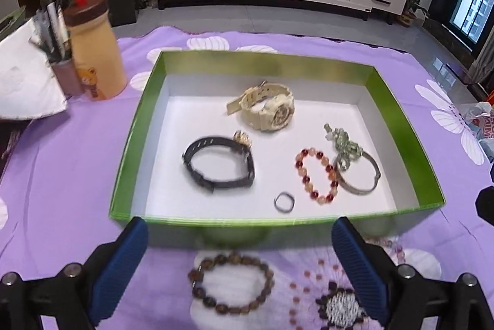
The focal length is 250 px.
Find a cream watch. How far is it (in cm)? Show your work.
Position in the image: (276, 114)
Edge pixels: (243, 93), (290, 118)
Size in pixels = sqrt((290 - 243)^2 + (118 - 93)^2) = 53 px
Actual size ≈ 6.5 cm
Depth = focal length * actual size / size in pixels = 250 * 6.5 / 53 = 30.7 cm
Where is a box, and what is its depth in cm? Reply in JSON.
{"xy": [189, 88], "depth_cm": 31.6}
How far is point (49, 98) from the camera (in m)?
0.264
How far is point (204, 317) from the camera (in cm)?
17.2
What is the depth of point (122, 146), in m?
0.273
